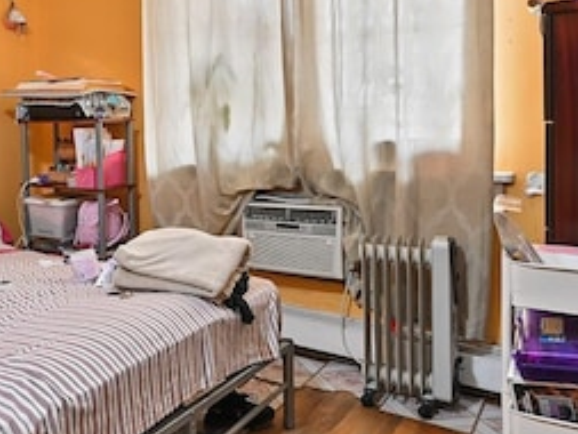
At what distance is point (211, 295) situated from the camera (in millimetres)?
1964

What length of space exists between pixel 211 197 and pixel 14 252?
3.43 feet

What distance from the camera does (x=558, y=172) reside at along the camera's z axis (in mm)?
1778

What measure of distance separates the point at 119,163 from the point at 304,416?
5.43 feet

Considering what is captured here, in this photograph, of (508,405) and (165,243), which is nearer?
(508,405)

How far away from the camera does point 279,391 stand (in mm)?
2383

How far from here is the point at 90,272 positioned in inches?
87.9

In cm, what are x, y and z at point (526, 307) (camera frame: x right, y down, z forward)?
(48, 18, 152)

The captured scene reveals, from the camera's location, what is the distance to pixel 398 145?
2.80 m

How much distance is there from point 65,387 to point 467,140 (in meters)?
1.96

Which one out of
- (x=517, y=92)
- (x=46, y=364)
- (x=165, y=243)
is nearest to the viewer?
(x=46, y=364)

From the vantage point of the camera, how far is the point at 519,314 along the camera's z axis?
5.66ft

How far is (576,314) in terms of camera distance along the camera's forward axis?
1.50 m

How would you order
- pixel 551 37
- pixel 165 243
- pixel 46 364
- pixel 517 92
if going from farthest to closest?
1. pixel 517 92
2. pixel 165 243
3. pixel 551 37
4. pixel 46 364

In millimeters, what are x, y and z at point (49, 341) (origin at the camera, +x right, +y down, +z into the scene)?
(-625, 324, 1511)

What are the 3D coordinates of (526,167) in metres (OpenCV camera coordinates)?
(0.92, -0.23, 2.80)

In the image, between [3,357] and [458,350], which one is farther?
[458,350]

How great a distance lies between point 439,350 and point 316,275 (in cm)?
62

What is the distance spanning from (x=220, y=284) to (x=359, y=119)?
1224 millimetres

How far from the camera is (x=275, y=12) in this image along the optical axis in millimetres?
2952

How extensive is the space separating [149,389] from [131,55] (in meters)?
2.41

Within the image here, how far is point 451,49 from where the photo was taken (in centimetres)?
270

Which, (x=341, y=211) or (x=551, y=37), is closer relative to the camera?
(x=551, y=37)
